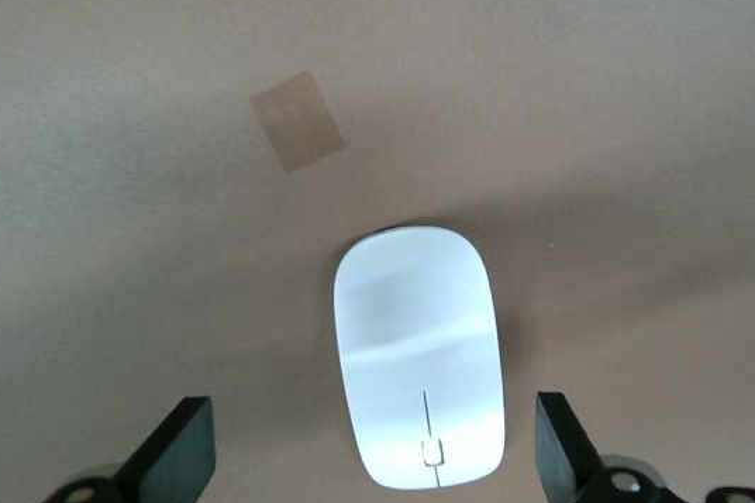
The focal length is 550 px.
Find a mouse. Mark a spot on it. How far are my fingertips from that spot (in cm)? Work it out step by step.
Where the fingertips would meet: at (377, 405), depth ≈ 16.4 cm
Mouse: at (412, 299), depth ≈ 20.3 cm
Forward = object depth − fingertip depth = 20.3 − 16.4 = 3.9 cm
Right of the fingertips ≈ 1.1 cm
Down from the fingertips ≈ -2.5 cm
Straight-line distance = √(forward² + right² + down²) = √(3.9² + 1.1² + (-2.5)²) = 4.8 cm
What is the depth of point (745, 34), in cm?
19.3
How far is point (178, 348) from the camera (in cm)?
21.7
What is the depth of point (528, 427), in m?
0.231
